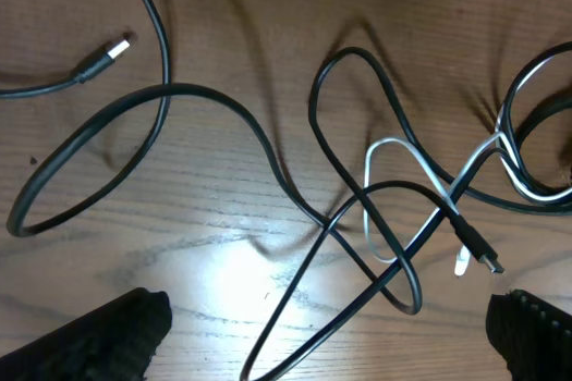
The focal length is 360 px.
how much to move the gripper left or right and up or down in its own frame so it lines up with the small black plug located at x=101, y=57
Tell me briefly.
It's 0.127 meters to the left and 0.051 meters up.
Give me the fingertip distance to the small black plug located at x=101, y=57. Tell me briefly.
My estimate: 0.192 meters.
